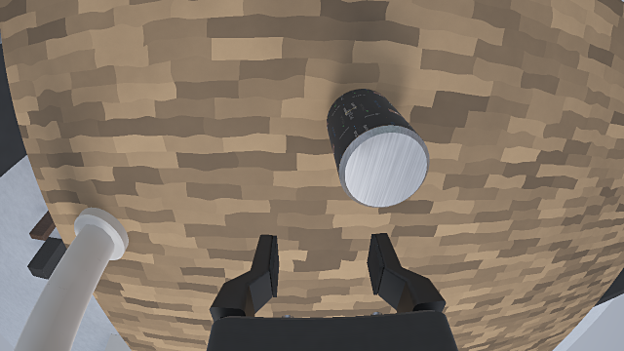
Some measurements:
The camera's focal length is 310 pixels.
1. Say whether pixel column 290, row 144 is located less than 20 inches from the camera that shot this. Reply YES or NO.
YES
2. Would pixel column 587, row 263 be farther from the viewpoint than the can near column 375, row 149? Reply YES or NO.
YES
3. What is the depth value of pixel column 396, row 192? Roughly is fine.
In this image, the depth of pixel column 396, row 192 is roughly 10 inches.
4. Check whether pixel column 389, row 217 lies at a greater depth than pixel column 122, row 140. Reply YES or NO.
YES
5. Is pixel column 30, row 188 farther from the camera than pixel column 576, row 14? Reply YES or NO.
YES
6. How far does pixel column 290, row 144 sit from the can near column 375, row 149? Roughly is fine.
The direct distance between the can near column 375, row 149 and pixel column 290, row 144 works out to 5 inches.
